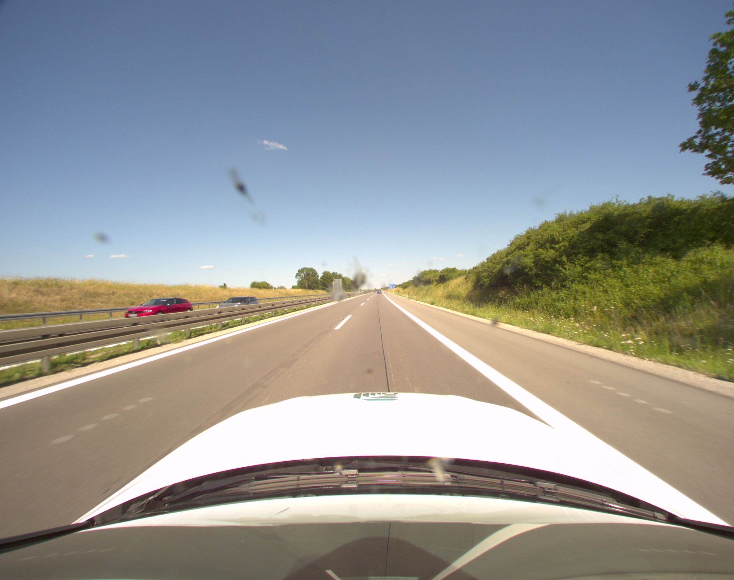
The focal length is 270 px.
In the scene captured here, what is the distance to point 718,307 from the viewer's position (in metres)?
7.33

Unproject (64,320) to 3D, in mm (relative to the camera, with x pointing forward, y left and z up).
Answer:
(18837, 21135, -2165)

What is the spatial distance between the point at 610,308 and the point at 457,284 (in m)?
24.1

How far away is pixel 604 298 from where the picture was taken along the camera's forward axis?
10.4 meters

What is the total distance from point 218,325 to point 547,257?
643 inches

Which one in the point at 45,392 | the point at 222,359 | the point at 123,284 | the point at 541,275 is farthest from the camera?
the point at 123,284

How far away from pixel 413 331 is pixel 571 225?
11.9 metres

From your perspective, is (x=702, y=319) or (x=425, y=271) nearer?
(x=702, y=319)

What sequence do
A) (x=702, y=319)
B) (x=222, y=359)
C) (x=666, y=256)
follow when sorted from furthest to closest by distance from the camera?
(x=666, y=256) > (x=702, y=319) > (x=222, y=359)

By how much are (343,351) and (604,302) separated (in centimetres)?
1013

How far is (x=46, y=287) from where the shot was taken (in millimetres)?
21471

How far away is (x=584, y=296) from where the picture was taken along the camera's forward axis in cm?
1160

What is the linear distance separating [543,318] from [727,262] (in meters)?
5.29

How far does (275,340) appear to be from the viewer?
866cm

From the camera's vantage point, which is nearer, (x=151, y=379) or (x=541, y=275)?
(x=151, y=379)

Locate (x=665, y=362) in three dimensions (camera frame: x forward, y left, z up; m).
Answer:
(5.72, -6.11, -1.53)

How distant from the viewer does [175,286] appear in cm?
3948

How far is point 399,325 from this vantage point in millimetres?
11918

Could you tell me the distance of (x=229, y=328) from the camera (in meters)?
11.7

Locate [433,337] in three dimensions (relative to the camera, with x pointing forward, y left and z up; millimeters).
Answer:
(8749, -1958, -1548)

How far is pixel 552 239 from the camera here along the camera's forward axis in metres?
15.3

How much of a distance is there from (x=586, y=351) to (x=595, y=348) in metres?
0.53
